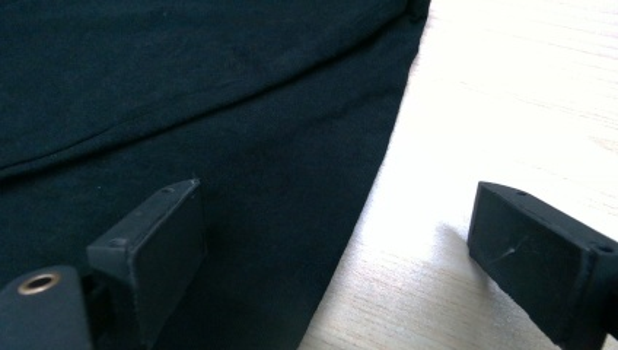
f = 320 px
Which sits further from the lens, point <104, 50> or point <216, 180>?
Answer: Point <104, 50> is deeper.
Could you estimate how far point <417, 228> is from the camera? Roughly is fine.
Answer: 110 mm.
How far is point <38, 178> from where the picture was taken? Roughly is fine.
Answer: It's about 100 mm away.
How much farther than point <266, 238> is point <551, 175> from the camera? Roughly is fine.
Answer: That's about 21 mm.
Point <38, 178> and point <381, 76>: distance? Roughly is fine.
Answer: My estimate is 129 mm.
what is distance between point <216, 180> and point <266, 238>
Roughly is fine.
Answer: About 24 mm apart.
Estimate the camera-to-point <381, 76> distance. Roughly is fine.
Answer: I'd estimate 135 mm.
